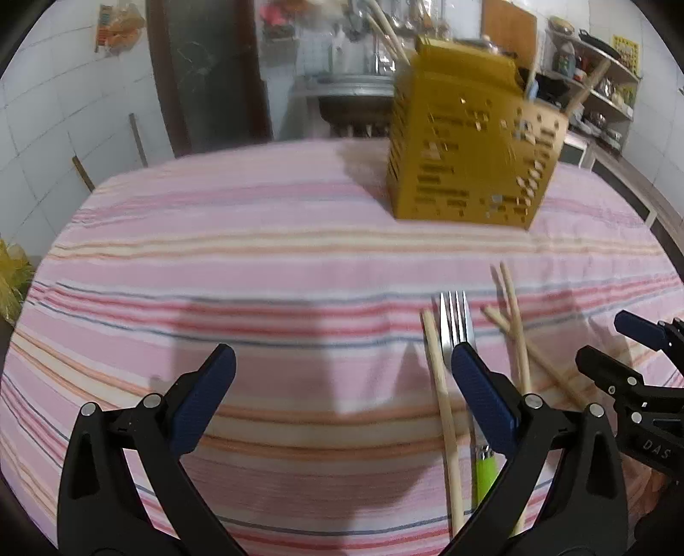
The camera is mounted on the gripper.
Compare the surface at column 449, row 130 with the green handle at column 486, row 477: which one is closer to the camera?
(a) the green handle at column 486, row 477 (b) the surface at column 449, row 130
(a)
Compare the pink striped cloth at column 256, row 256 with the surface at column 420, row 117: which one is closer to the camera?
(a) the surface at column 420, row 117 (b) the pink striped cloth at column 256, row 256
(a)
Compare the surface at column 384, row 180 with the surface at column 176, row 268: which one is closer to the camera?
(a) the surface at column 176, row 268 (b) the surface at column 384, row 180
(a)
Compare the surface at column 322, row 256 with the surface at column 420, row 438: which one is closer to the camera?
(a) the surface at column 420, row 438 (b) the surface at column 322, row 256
(a)
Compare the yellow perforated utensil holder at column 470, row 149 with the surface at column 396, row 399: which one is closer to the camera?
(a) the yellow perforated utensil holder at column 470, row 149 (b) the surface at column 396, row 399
(b)
